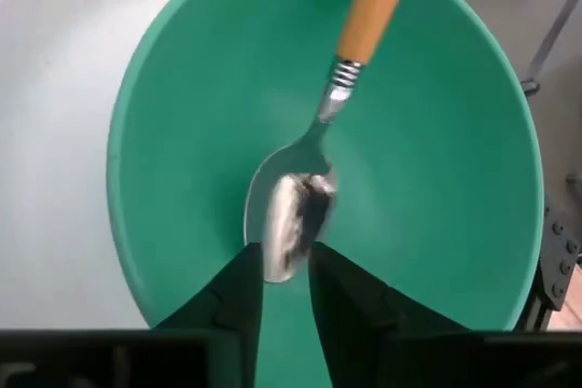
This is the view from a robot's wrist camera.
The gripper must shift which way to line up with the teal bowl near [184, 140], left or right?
Left
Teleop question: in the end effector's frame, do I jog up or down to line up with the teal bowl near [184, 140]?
Up
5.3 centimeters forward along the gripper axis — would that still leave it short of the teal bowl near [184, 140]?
No
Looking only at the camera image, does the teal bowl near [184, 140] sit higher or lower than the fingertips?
Higher
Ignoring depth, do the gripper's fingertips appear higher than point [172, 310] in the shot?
Yes
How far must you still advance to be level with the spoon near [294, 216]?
7 millimeters
